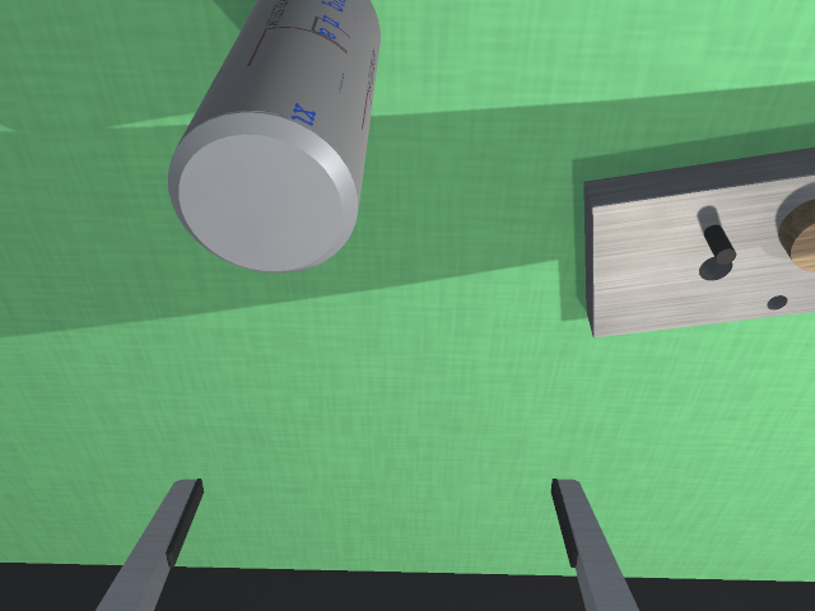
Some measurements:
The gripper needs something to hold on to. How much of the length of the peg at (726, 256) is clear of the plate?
1.9 cm.
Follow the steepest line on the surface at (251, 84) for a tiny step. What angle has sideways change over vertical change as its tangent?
0 degrees.
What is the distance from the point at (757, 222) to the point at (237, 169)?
25.4 cm.
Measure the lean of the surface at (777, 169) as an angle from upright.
0 degrees.
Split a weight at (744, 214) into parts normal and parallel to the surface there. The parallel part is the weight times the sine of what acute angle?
0 degrees.
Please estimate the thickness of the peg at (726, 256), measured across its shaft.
0.9 cm.
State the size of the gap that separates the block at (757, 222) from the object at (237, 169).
11.8 cm.
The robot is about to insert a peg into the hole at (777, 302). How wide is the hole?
1.0 cm.
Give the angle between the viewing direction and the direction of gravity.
42 degrees.
